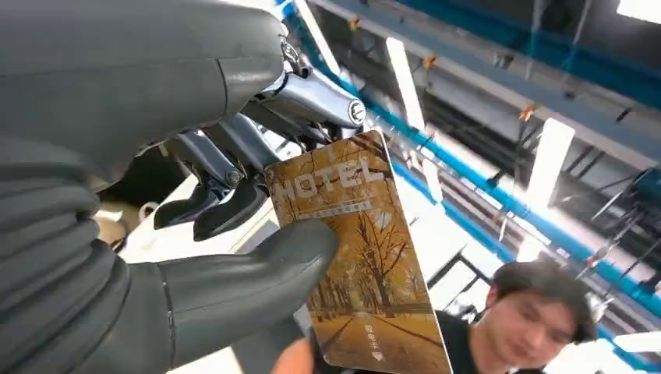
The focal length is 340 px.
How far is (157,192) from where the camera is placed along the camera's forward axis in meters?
0.705
